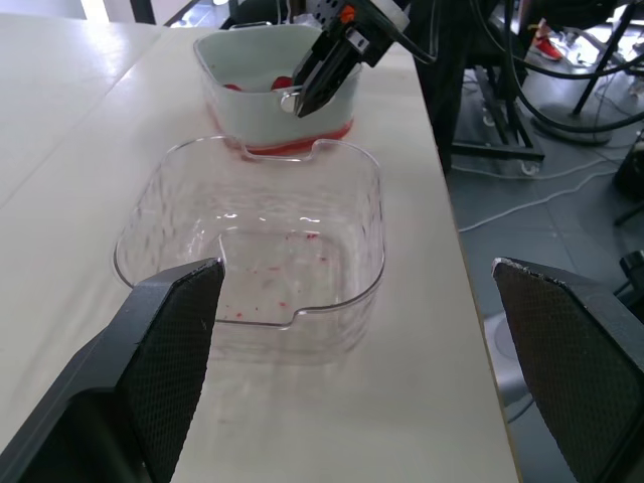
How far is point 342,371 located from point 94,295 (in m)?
0.18

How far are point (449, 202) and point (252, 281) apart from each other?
19.4 cm

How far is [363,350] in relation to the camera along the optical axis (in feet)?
0.83

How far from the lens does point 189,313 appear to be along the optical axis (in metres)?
0.08

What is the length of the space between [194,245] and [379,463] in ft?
0.66

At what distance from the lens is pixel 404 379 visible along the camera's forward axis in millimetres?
242

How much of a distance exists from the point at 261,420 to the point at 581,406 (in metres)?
0.19

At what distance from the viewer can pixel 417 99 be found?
502mm

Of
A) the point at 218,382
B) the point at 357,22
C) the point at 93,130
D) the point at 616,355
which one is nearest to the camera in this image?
the point at 616,355

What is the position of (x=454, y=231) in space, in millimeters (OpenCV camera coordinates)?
(112, -9, 335)

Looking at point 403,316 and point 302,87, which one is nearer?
point 403,316

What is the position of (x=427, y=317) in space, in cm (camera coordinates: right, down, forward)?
(7.2, 5.2, 27.4)

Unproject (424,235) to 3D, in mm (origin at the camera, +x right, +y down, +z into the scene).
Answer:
(84, -5, 330)

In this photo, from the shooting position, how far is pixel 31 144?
0.40m

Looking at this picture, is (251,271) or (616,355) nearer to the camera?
(616,355)

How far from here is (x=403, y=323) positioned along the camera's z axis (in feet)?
0.88

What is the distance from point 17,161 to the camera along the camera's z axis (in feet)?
1.25

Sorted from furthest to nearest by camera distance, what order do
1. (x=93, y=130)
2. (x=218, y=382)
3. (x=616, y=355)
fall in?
(x=93, y=130) → (x=218, y=382) → (x=616, y=355)

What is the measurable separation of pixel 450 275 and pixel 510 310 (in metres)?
0.21

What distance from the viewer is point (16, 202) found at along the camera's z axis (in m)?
0.34

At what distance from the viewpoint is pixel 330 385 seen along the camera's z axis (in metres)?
0.24

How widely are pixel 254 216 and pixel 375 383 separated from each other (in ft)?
0.56

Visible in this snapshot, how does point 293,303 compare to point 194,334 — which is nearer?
point 194,334
